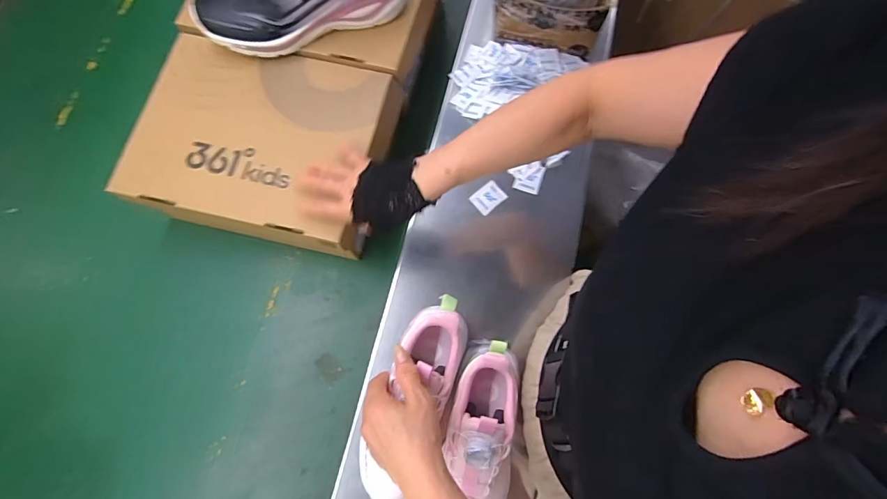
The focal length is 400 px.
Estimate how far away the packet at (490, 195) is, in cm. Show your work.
Endpoints: (476, 208), (500, 188)
True span ≈ 4.6 cm
Span in pixels = √((500 - 476)² + (208 - 188)²) = 31 px
Depth = focal length · true span / span in pixels = 400 · 4.6 / 31 = 59.4 cm
